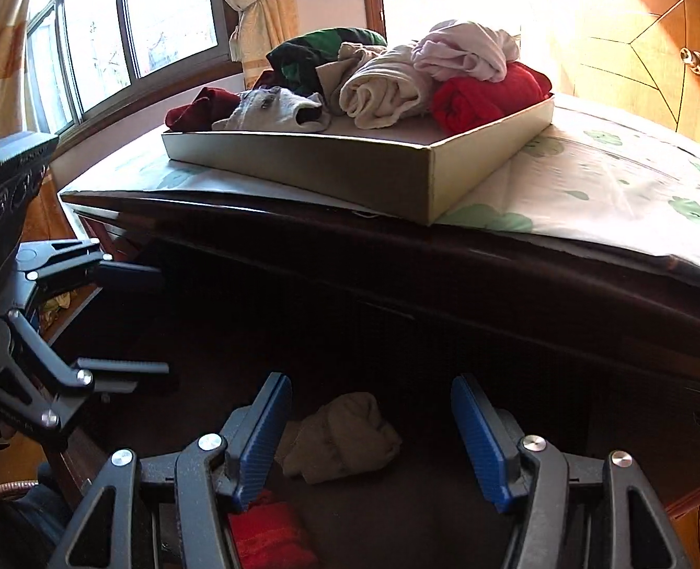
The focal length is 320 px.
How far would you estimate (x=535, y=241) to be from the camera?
10.5 centimetres

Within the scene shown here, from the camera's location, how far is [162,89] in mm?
1047

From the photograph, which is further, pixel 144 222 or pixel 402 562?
pixel 144 222

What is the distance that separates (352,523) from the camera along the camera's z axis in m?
0.159

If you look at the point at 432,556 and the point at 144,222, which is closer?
the point at 432,556

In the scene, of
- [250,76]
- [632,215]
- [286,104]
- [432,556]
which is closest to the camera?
[632,215]

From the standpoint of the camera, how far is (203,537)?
4.3cm

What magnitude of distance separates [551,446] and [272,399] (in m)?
0.087

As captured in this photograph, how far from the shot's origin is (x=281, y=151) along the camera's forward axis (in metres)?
0.148

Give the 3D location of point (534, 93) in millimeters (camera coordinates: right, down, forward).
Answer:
(136, -147, 182)

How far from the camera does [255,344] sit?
0.924 feet

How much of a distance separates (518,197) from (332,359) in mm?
188

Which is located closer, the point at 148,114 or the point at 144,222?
the point at 144,222

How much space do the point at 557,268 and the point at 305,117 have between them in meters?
0.201

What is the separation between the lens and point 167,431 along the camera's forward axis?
0.225 m

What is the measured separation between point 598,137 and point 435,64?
16.9 centimetres

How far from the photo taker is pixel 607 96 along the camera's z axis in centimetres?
65.5

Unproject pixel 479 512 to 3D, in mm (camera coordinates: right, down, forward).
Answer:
(77, 140, 148)

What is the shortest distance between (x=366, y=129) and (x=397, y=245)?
14.7cm

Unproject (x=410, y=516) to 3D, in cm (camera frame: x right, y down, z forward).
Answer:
(3.5, 14.2, 15.7)

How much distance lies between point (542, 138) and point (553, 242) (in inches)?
5.68

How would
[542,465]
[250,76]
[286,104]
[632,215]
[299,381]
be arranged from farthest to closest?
1. [250,76]
2. [299,381]
3. [286,104]
4. [632,215]
5. [542,465]

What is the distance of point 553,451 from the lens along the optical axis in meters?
0.064
